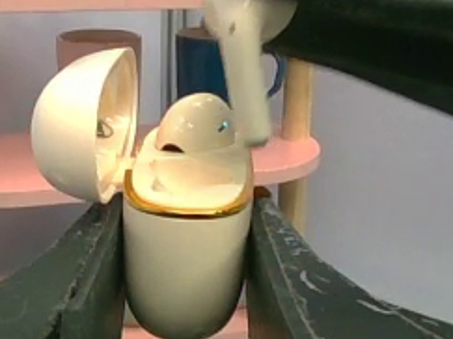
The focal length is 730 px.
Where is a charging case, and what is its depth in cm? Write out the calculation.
Pixel: (187, 276)
Edges: (80, 57), (238, 297)
Span in the image = √((238 - 80)² + (297 - 57)²) = 287 px
True span ≈ 5.0 cm
Depth = focal length · true span / span in the image = 730 · 5.0 / 287 = 12.7 cm
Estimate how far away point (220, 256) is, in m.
0.120
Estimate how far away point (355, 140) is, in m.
0.888
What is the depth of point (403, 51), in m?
0.131
